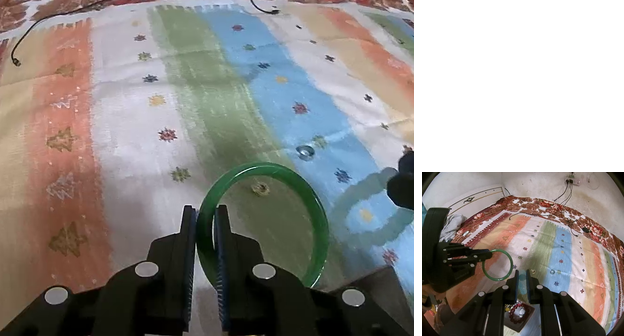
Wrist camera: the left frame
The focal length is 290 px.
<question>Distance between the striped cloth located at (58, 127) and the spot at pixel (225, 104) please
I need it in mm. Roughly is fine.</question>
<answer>226</answer>
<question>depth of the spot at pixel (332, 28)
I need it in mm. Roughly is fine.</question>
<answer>559</answer>
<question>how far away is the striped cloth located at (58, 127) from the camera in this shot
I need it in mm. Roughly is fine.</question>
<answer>338</answer>
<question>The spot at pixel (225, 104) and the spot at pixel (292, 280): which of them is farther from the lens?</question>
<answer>spot at pixel (225, 104)</answer>
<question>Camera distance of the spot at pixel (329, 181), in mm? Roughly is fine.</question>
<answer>327</answer>
